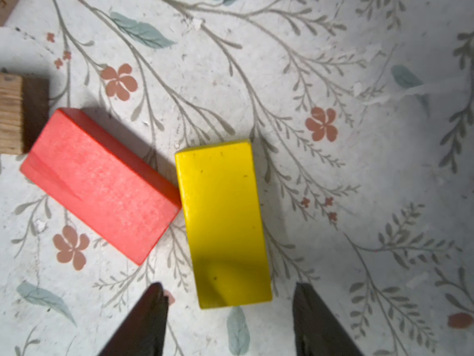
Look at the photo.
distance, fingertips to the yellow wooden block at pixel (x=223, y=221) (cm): 2.5
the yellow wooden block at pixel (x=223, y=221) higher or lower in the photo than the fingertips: higher
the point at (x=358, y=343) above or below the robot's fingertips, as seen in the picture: below
